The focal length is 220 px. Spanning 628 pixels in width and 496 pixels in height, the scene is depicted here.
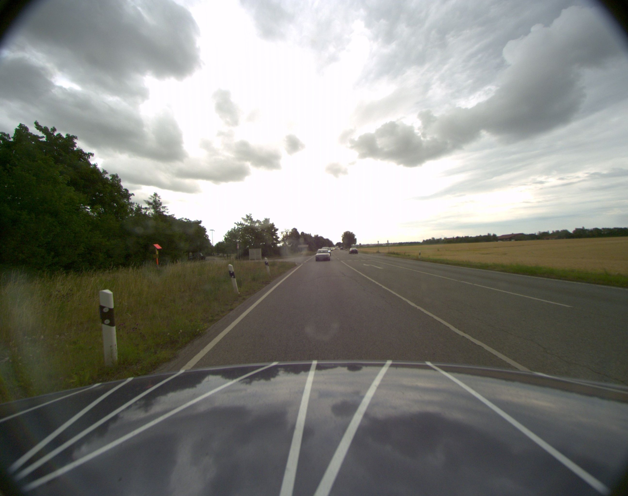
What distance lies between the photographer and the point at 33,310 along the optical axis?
5.08 m

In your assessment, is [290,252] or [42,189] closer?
[42,189]

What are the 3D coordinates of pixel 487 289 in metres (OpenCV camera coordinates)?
(6.40, 1.43, 8.19)

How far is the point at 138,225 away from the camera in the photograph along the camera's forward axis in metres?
16.2

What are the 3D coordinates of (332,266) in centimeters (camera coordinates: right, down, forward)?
(153, 140, 1919)

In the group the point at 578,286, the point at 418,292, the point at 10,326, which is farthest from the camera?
the point at 578,286

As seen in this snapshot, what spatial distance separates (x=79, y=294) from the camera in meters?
7.10

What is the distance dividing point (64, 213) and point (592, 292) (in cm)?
2220

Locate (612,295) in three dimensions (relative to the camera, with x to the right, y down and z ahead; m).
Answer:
(9.19, 1.40, 6.83)

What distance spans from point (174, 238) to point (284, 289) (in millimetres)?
13159

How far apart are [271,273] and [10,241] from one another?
36.9 feet

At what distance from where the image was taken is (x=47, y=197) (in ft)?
35.8

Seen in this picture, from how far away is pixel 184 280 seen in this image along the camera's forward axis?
36.1 feet

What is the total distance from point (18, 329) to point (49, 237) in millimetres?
7983

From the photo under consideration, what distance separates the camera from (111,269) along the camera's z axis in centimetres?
1409

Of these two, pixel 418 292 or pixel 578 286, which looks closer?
pixel 418 292

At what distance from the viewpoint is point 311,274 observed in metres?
13.9

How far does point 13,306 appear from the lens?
604 centimetres

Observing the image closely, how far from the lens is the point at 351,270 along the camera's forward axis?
50.3ft

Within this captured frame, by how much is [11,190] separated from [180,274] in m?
9.40

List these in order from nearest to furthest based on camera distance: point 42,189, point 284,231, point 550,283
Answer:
point 550,283 → point 42,189 → point 284,231

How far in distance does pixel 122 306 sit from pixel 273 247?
51515 millimetres
